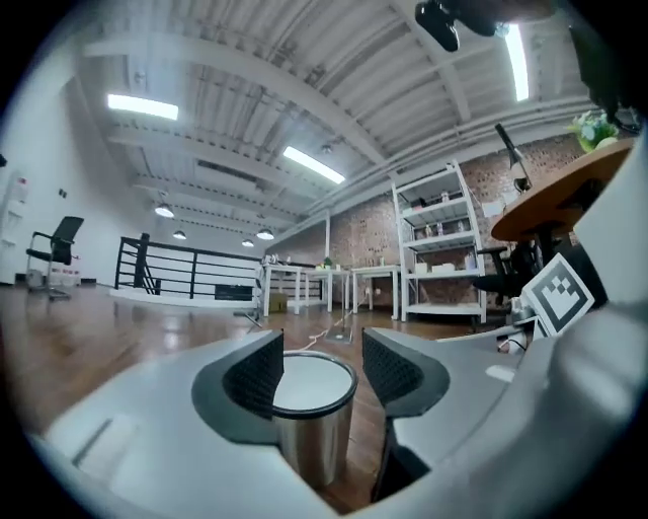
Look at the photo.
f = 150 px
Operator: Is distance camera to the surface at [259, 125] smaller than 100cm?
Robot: no
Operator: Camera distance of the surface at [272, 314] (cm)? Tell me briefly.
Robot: From where the picture was taken, the surface at [272, 314] is about 221.7cm away.
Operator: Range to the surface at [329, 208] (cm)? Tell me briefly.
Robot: The surface at [329, 208] appears at a camera distance of 432.8cm.
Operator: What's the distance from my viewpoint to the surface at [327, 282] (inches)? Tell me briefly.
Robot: The depth of the surface at [327, 282] is 150.5in.
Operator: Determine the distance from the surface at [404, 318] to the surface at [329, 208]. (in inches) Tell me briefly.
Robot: Measured point to point, the surface at [404, 318] and the surface at [329, 208] are 137.1in apart.
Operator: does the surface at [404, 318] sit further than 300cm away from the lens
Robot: no
